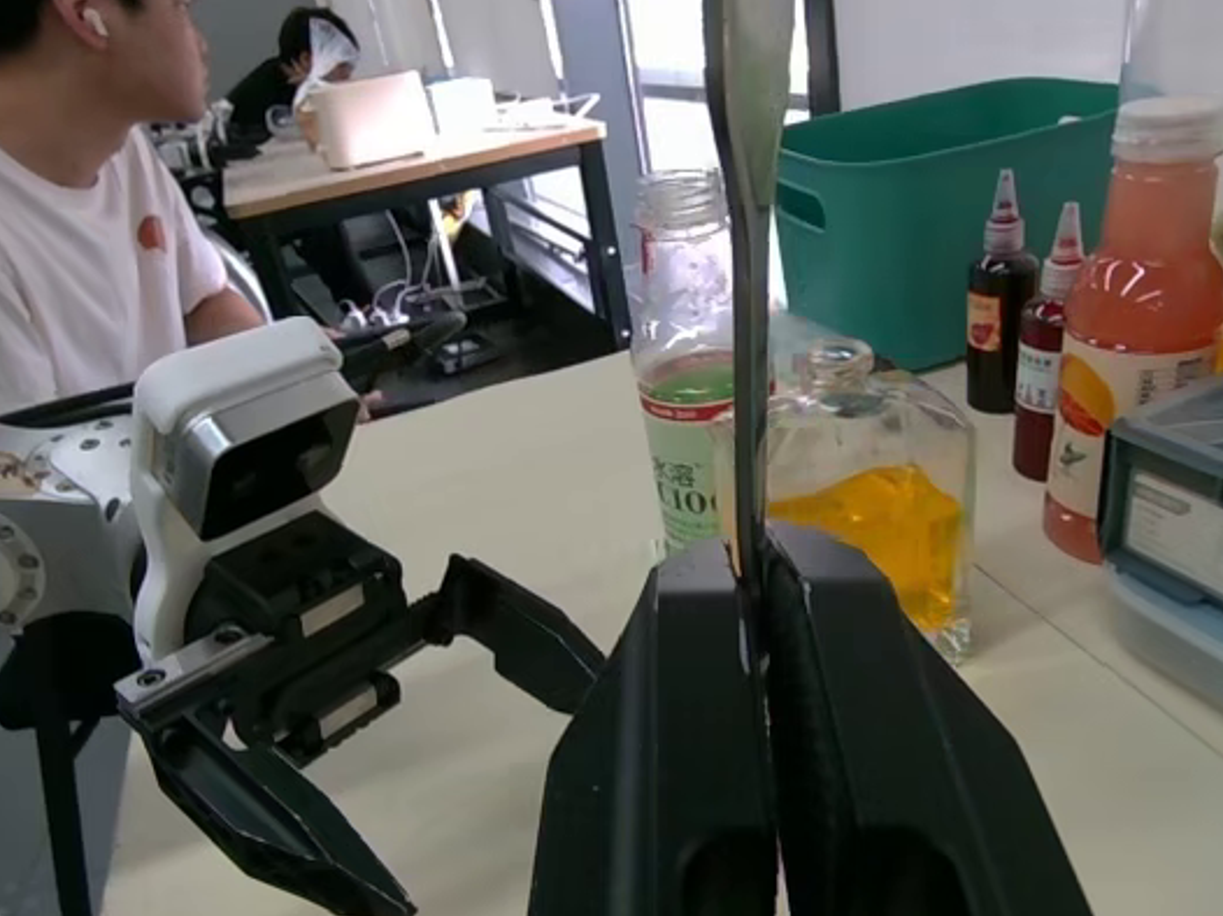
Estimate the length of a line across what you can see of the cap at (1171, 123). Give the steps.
Physical span ~ 2.4 cm
Opposite edges: (1171, 98), (1171, 161)
Span in pixels = 161 - 98 = 63 px
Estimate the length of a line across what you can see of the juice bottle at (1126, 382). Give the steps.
Physical span ~ 19.7 cm
Opposite edges: (1080, 556), (1204, 98)
Span in pixels = sqrt((1204 - 1080)**2 + (556 - 98)**2) = 474 px
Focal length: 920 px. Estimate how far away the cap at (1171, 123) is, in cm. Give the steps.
Depth = focal length * physical span / span in pixels = 920 * 2.4 / 63 = 35.0 cm
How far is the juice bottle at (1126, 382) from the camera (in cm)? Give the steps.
Depth = focal length * physical span / span in pixels = 920 * 19.7 / 474 = 38.2 cm
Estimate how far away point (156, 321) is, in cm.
102.0
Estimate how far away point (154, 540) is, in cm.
22.4
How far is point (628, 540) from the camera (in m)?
0.49
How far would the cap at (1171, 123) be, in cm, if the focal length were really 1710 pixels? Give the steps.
Depth = focal length * physical span / span in pixels = 1710 * 2.4 / 63 = 65.1 cm
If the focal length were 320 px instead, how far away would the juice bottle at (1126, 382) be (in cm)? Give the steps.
Depth = focal length * physical span / span in pixels = 320 * 19.7 / 474 = 13.3 cm
